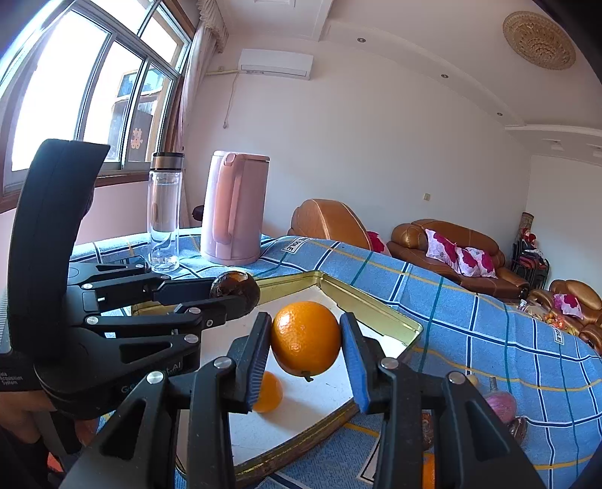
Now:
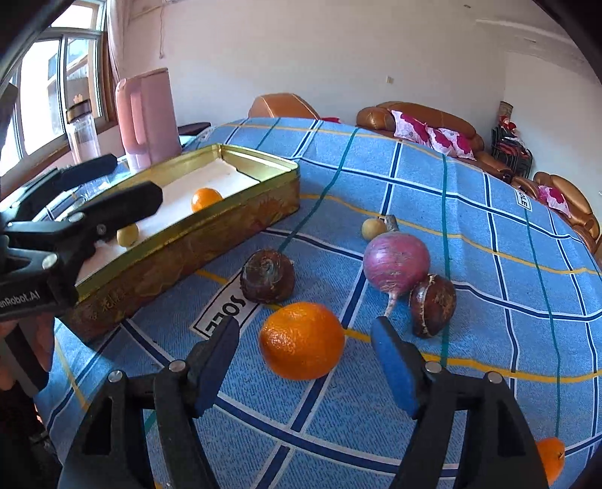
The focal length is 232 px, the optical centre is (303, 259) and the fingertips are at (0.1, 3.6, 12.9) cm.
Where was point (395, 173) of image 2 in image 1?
[473, 326]
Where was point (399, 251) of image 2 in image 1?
[504, 406]
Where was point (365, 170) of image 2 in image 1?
[450, 323]
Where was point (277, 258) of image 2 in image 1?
[430, 418]
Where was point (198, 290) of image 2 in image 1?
[355, 443]
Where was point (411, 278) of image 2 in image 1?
[508, 422]
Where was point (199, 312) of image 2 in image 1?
[363, 463]
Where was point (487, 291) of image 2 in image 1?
[535, 418]
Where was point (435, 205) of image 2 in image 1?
[500, 354]
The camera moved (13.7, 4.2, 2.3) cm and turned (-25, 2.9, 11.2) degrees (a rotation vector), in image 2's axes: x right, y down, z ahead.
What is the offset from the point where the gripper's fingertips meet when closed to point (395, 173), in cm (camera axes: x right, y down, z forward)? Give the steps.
In image 1: (473, 326)
Lens distortion: too large to triangulate
Depth by eye ≈ 29.0 cm
Right of the camera ≈ 12.8 cm
Down from the camera ≈ -12.0 cm
From the fingertips = (right, down, depth) − fingertips = (12.8, -12.0, 29.0) − (0.1, 3.6, 12.9) = (12.7, -15.6, 16.1) cm
Between the fingers? no
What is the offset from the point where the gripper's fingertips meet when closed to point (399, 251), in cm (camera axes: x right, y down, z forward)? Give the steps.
In image 1: (504, 406)
Lens distortion: too large to triangulate
Depth by eye ≈ 14.7 cm
Right of the camera ≈ 6.5 cm
Down from the camera ≈ -0.5 cm
From the fingertips = (right, down, depth) − fingertips = (6.5, -0.5, 14.7) − (0.1, 3.6, 12.9) = (6.4, -4.1, 1.8) cm
Between the fingers? no
